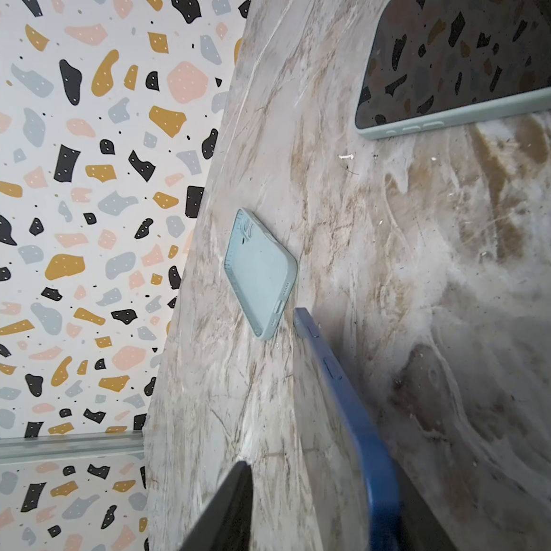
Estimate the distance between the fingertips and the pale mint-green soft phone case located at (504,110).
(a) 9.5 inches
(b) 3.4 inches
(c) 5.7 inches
c
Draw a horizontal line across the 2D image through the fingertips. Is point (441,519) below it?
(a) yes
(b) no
a
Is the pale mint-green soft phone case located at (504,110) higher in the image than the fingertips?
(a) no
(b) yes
b
